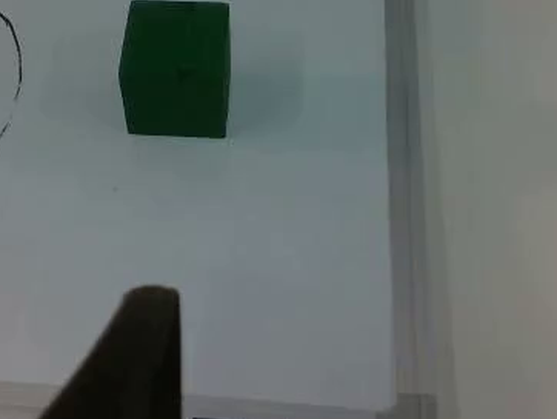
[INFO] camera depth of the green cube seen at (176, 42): 434 mm
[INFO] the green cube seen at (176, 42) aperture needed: 49 mm
